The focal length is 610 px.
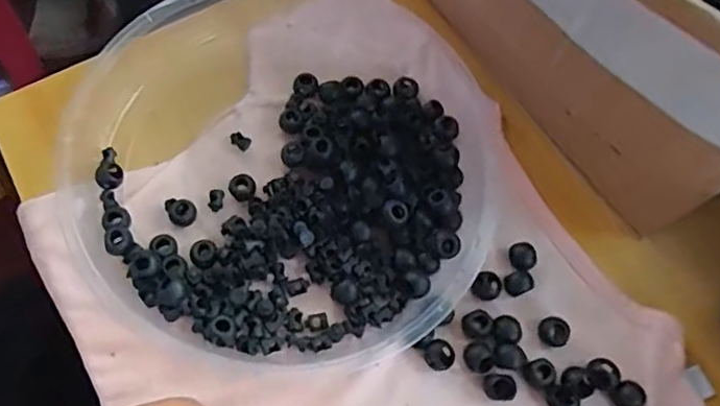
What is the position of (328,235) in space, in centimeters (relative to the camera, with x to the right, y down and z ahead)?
(-1.9, 1.8, 33.9)

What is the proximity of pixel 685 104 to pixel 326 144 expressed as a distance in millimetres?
173

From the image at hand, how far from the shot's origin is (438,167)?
356 millimetres

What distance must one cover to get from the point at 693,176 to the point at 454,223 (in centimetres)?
11.5

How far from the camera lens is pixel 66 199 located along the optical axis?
0.34 m

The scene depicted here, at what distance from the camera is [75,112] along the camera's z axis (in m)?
0.32

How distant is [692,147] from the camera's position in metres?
0.31

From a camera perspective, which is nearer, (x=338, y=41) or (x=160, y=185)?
(x=160, y=185)

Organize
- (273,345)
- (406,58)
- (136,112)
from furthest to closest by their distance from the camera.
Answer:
(406,58)
(136,112)
(273,345)

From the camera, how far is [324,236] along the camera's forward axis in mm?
338

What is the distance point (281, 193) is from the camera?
349 millimetres

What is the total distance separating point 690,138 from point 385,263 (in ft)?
0.52

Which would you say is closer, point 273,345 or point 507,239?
point 273,345

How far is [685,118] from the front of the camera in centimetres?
29.7

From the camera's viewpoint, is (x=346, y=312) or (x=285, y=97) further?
(x=285, y=97)

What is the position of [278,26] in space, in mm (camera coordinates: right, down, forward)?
(-55, -119, 399)

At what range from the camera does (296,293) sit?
33.4 centimetres

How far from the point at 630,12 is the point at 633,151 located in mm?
87

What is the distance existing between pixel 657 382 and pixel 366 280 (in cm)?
15.5

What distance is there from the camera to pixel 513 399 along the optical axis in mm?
330

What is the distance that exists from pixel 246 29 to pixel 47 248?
188 mm

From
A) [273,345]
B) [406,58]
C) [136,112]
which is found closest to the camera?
[273,345]

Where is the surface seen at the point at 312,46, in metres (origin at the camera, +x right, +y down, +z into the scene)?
(-0.032, -0.104, 0.397)
